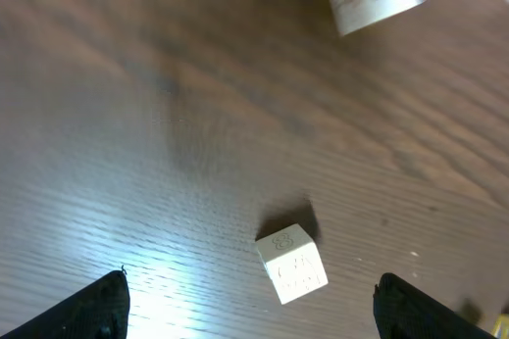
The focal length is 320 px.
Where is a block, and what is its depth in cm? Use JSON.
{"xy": [287, 249], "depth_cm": 18.1}
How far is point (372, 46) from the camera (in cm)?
19.2
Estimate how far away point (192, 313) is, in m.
0.21
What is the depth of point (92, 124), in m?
0.17
